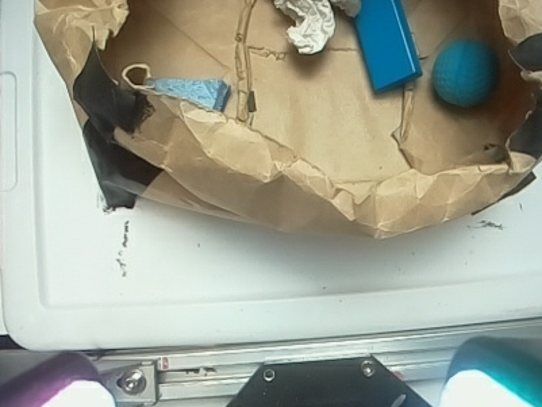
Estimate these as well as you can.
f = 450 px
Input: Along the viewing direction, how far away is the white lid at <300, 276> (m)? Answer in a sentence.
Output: The range from the camera to the white lid at <300, 276> is 0.289 meters.
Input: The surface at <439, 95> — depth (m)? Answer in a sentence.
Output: The surface at <439, 95> lies at roughly 0.291 meters from the camera.
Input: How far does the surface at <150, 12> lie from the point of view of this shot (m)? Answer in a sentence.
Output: From the viewpoint of this photo, the surface at <150, 12> is 0.304 meters away.
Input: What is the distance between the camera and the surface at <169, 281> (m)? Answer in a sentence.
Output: The surface at <169, 281> sits 0.290 meters from the camera.
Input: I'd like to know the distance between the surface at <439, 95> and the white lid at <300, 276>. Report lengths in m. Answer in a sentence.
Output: distance from the surface at <439, 95> to the white lid at <300, 276> is roughly 0.149 meters
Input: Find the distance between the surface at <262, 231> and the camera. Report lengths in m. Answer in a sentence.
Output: The surface at <262, 231> lies at roughly 0.292 meters from the camera.
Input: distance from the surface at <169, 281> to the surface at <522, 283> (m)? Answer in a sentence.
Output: Going straight from the surface at <169, 281> to the surface at <522, 283> covers 0.232 meters.
